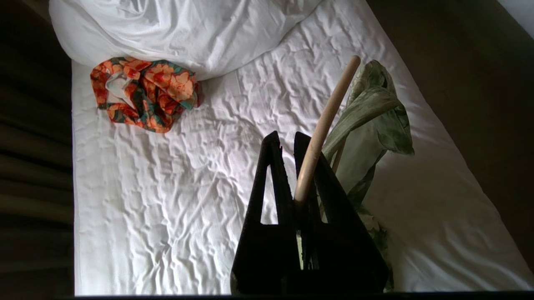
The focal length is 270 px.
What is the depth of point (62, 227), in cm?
154.1
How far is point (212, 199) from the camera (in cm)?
79.4
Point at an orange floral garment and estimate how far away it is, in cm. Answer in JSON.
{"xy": [162, 90], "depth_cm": 84.9}
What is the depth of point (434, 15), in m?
1.437
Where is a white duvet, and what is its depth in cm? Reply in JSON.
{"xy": [164, 183], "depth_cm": 85.1}
